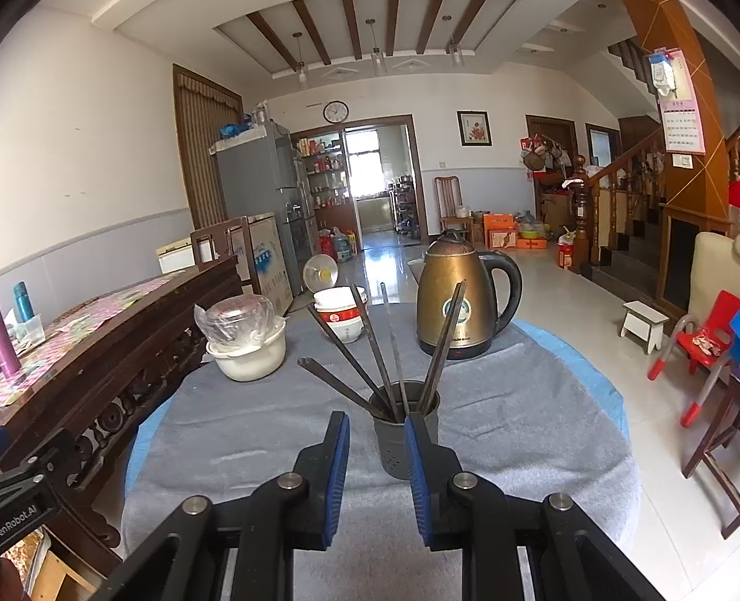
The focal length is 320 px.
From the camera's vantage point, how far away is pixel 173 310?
69.1 centimetres

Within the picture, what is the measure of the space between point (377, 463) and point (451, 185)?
4.59m

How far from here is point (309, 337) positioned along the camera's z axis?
0.78 metres

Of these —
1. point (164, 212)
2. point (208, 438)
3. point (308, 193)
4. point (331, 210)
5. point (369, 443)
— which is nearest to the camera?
point (369, 443)

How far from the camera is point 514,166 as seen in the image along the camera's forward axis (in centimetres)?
428.1

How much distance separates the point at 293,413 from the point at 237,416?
0.11 m

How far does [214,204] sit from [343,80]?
2.78 metres

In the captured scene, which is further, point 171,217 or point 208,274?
point 171,217

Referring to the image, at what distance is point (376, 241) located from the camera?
16.535 ft

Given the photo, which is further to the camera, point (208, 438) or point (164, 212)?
point (164, 212)

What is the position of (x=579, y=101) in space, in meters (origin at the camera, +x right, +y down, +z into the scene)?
(3.462, -3.512, 3.692)

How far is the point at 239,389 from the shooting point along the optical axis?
591mm

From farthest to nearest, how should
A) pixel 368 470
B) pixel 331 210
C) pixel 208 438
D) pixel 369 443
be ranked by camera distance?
1. pixel 331 210
2. pixel 208 438
3. pixel 369 443
4. pixel 368 470

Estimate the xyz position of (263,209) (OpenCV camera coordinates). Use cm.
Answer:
(-103.8, -91.2, 290.3)

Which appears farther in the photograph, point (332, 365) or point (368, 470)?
point (332, 365)

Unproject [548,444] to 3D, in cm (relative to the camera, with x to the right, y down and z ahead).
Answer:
(24.1, 18.6, 34.5)

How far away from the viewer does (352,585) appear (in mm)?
215

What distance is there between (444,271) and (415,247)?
4201 millimetres

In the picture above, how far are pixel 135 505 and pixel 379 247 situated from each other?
4741 millimetres

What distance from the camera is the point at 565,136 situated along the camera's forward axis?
4.01m

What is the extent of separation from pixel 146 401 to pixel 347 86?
15.880 ft

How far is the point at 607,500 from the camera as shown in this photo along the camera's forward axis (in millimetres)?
228

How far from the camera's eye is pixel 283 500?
0.07 m
